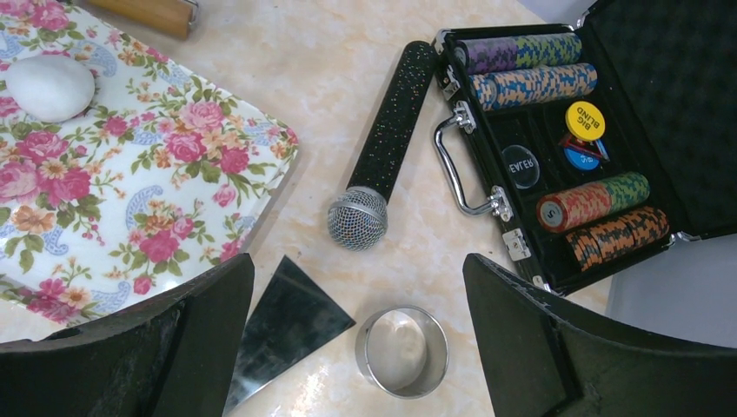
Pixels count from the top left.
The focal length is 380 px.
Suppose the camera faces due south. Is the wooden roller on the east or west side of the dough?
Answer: west
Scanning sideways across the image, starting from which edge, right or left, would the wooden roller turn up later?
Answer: right
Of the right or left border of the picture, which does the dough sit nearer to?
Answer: left
